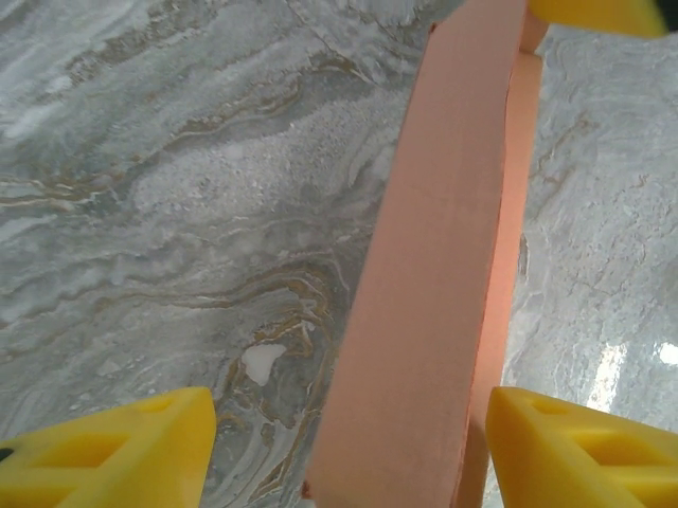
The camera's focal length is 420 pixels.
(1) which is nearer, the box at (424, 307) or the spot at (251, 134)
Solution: the box at (424, 307)
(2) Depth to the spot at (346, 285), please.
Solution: 219 millimetres
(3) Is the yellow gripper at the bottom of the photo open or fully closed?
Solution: Open
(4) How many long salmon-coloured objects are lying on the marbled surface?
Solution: There is one long salmon-coloured object.
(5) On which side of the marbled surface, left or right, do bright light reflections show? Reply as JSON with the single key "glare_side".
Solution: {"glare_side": "right"}
